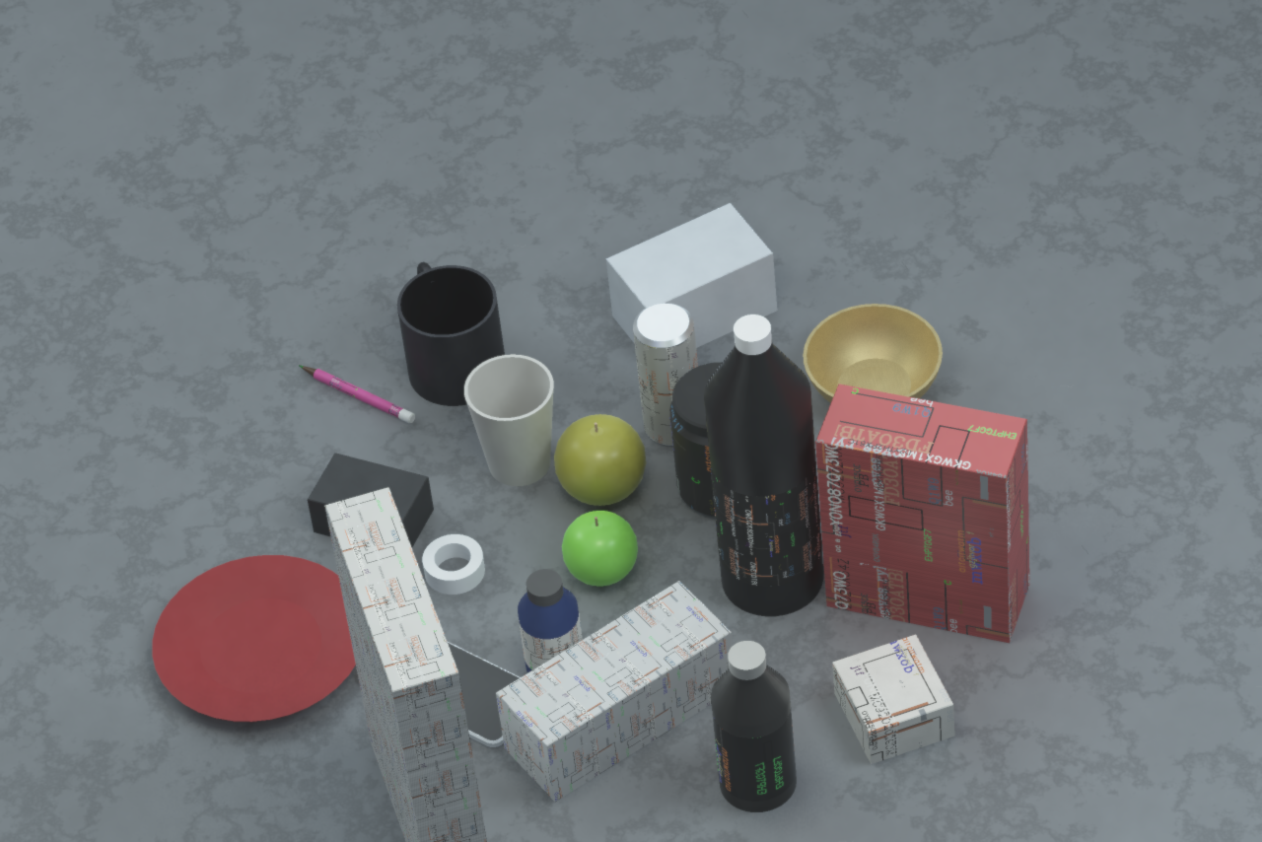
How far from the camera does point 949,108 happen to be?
414.8cm

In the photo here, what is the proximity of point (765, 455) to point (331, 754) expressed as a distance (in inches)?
17.64

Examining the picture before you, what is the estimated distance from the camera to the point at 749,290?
3.95 m

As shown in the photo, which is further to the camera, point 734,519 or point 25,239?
point 25,239

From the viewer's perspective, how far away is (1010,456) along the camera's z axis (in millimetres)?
3566

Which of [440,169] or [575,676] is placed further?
[440,169]

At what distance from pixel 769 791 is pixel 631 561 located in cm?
27.4

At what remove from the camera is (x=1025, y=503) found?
3658 millimetres

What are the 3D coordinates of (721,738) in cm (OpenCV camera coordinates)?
(7.3, 25.7, 355.6)

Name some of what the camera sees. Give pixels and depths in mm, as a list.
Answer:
- box (405, 674): 3339 mm

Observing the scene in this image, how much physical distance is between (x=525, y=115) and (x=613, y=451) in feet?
1.67

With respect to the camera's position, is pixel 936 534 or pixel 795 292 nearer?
pixel 936 534

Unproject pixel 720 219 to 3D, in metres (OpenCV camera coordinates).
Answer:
(0.080, -0.182, 3.965)

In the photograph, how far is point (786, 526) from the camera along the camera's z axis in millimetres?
3665

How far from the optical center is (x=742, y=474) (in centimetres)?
361.6

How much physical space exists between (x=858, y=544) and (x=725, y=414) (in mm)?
183

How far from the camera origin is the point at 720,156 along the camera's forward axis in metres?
4.13

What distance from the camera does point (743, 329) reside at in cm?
354.6
